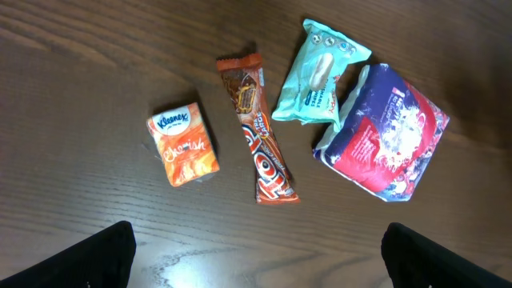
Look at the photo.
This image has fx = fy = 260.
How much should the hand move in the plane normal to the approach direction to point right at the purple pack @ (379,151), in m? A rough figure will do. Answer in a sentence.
Aligning the claw with the purple pack @ (379,151) in the gripper frame takes 0.13 m to the right and 0.06 m down.
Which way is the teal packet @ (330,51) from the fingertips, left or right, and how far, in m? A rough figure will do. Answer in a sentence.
I need to move sideways to line up with the teal packet @ (330,51), and the move is 0.08 m to the right.
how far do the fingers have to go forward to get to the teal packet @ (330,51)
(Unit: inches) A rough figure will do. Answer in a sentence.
For the fingertips to be even with the teal packet @ (330,51), the arm must advance 9 in.
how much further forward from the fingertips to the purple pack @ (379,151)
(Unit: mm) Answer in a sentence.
Projected onto the approach axis, the distance from the fingertips to the purple pack @ (379,151) comes to 185 mm.
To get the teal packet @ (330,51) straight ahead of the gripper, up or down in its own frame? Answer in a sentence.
To aim directly at the teal packet @ (330,51), the end effector must shift, in its own frame, up.
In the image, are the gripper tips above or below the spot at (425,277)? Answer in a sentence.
In the image, the gripper tips are above the spot at (425,277).
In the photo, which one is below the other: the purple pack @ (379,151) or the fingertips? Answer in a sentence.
In the photo, the fingertips are below the purple pack @ (379,151).
